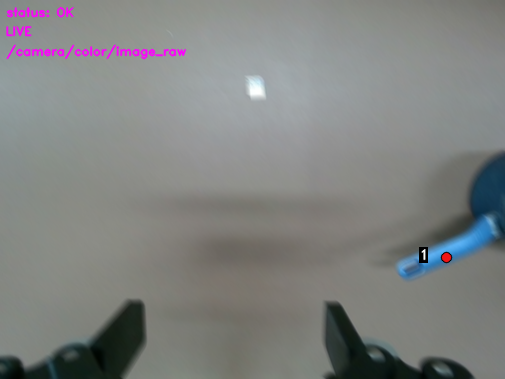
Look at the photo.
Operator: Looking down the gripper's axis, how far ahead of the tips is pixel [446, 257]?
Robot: Looks like 27.8 cm.
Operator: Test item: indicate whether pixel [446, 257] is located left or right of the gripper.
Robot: Right!
